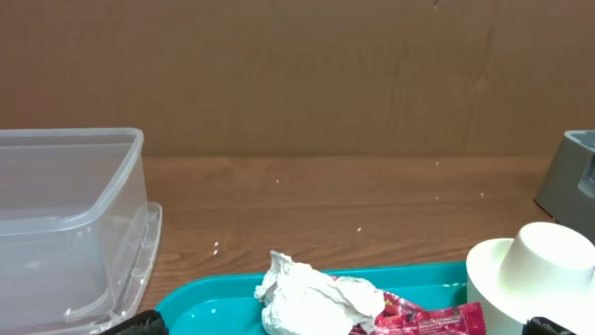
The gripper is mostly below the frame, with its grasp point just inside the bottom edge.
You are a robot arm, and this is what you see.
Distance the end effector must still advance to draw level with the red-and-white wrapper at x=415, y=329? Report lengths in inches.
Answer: 5.5 inches.
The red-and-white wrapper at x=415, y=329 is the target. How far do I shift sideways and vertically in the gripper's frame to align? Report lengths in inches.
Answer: 2.1 inches right; 5.5 inches down.
